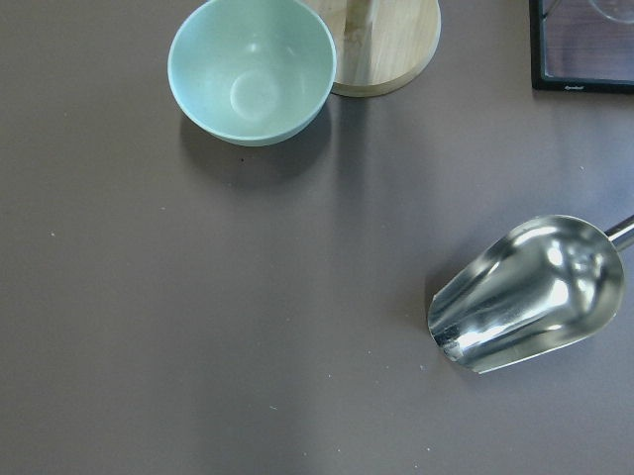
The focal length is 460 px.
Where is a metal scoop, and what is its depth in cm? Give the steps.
Position in the image: (547, 286)
Edge pixels: (516, 228), (557, 348)
Span in pixels = √((557 − 516)² + (348 − 228)²) = 127 px
Actual span ≈ 9.6 cm
Distance from the camera = focal length × actual span ÷ span in pixels = 460 × 9.6 ÷ 127 = 34.8 cm
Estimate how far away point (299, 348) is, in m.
0.379
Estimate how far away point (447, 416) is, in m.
0.368
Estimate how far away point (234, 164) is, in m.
0.411
